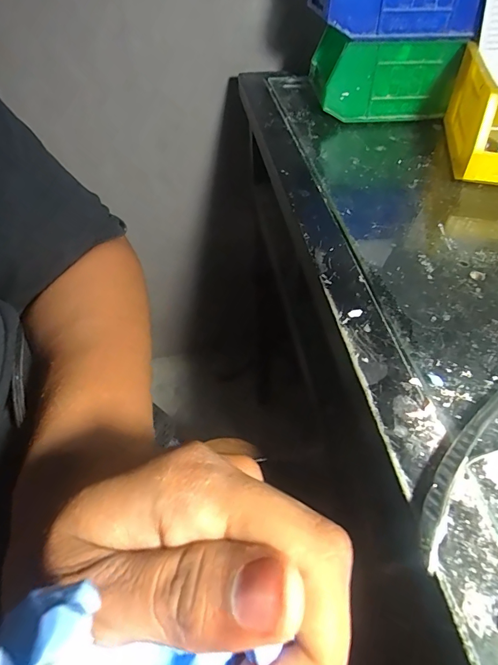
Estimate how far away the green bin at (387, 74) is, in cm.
49.1
